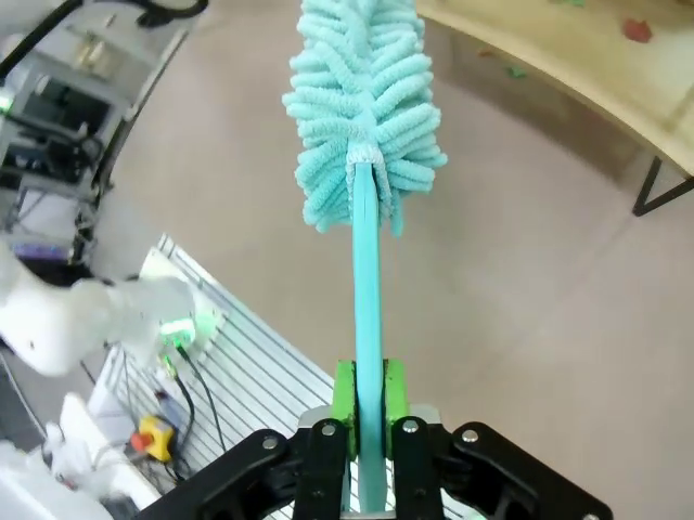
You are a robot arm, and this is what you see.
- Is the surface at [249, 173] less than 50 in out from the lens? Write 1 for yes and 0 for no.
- 1
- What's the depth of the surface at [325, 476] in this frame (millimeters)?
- 86 mm
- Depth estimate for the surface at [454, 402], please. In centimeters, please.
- 45.6 cm
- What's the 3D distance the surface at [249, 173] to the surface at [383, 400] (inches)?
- 19.5 in
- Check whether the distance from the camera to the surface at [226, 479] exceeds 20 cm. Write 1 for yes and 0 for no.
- 0
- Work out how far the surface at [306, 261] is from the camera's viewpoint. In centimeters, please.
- 52.5 cm
